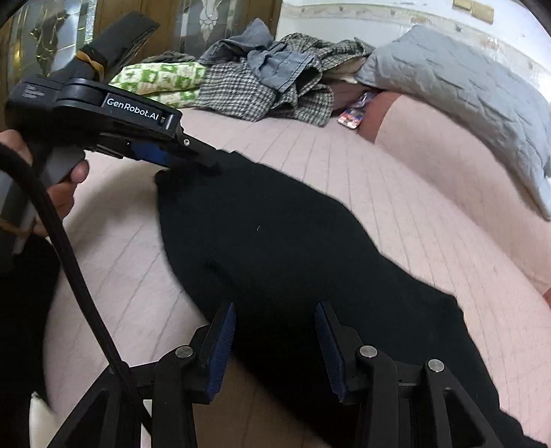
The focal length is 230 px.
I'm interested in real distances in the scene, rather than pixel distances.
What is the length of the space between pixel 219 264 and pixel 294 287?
0.176 feet

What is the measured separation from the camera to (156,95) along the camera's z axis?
0.467 meters

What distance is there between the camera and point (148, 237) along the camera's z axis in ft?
0.600

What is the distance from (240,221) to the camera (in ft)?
0.601

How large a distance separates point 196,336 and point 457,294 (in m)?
0.268

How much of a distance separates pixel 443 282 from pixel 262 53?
2.072ft

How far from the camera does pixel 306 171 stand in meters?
0.332

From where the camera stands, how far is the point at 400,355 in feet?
0.373

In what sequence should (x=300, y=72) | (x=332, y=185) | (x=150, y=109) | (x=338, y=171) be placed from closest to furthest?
1. (x=150, y=109)
2. (x=332, y=185)
3. (x=338, y=171)
4. (x=300, y=72)

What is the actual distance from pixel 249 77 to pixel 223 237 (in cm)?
47.9

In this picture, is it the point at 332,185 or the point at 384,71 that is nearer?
the point at 332,185

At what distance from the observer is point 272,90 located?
0.491 metres

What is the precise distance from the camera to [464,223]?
1.108 feet

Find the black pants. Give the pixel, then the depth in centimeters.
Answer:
[289, 268], 15.1 centimeters

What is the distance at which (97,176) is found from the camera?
244 millimetres

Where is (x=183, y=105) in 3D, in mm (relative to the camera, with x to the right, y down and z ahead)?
(-237, -319, 522)

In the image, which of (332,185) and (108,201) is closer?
(108,201)

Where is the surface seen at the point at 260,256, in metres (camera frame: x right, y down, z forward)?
(-0.010, 0.022, 0.158)
